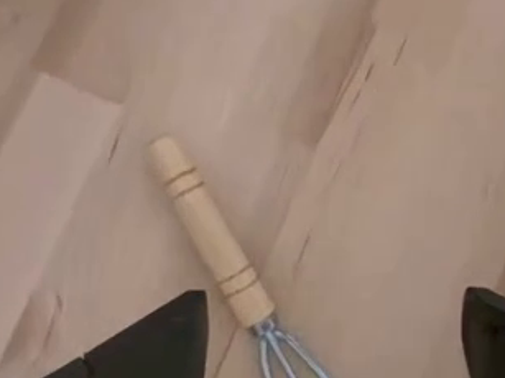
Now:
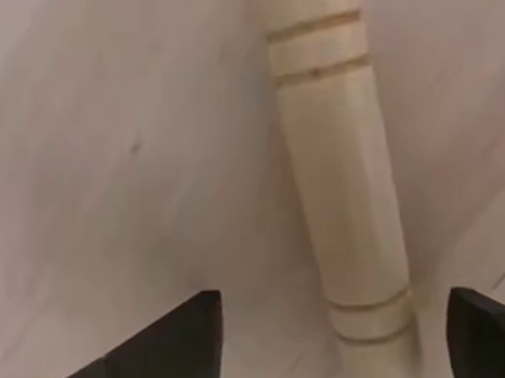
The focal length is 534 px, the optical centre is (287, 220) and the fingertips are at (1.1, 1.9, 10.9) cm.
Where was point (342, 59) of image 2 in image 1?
[193, 185]
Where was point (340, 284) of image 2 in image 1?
[220, 269]
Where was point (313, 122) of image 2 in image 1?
[189, 211]
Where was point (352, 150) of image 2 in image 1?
[209, 215]
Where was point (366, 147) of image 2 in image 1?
[214, 213]
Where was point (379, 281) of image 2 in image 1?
[235, 262]
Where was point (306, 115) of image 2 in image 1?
[187, 209]
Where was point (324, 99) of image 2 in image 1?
[193, 200]
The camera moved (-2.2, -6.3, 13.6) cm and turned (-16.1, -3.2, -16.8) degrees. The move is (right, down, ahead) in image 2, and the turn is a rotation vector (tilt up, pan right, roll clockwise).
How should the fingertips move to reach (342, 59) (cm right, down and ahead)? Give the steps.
Same point in image 1: (193, 185)
Lens distortion: small
Without the rotation = (193, 185) rotated by (16.1, 3.2, 16.8) degrees = (256, 7)
Disparity in x = 256 − 342 = -86 px
Pixels from centre = 256 − 287 = -31 px
Depth = (focal length × move right − pixels from centre × move ahead) / disparity = (534 × (-2.2) − (-31) × 13.6) / (-86) = (-1174.8 − (-421.6)) / (-86) = -753.2 / (-86) = 8.8 cm
Right of the camera = (x − centre x) × depth / focal length = (342 − 287) × 8.8 / 534 = 0.9 cm
Down from the camera = (y − centre y) × depth / focal length = (59 − 220) × 8.8 / 534 = -2.7 cm
Offset = (right, down, depth) − fingertips = (0.9, -2.7, 8.8) − (1.1, 1.9, 10.9) = (-0.2, -4.6, -2.1) cm
Would closing now pinch that exact spot? no
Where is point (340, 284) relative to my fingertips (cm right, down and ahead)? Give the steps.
Same point in image 1: (220, 269)
Lens distortion: small
Without the rotation = (220, 269) rotated by (16.1, 3.2, 16.8) degrees = (260, 102)
Disparity in y = 102 − 284 = -182 px
Pixels from centre = 102 − 220 = -118 px
Depth = (focal length × move down − pixels from centre × move ahead) / disparity = (534 × (-6.3) − (-118) × 13.6) / (-182) = (-3364.2 − (-1604.8)) / (-182) = -1759.4 / (-182) = 9.7 cm
Right of the camera = (x − centre x) × depth / focal length = (340 − 287) × 9.7 / 534 = 1.0 cm
Down from the camera = (y − centre y) × depth / focal length = (284 − 220) × 9.7 / 534 = 1.2 cm
Offset = (right, down, depth) − fingertips = (1.0, 1.2, 9.7) − (1.1, 1.9, 10.9) = (-0.1, -0.7, -1.2) cm
Would closing now pinch that exact spot? maybe
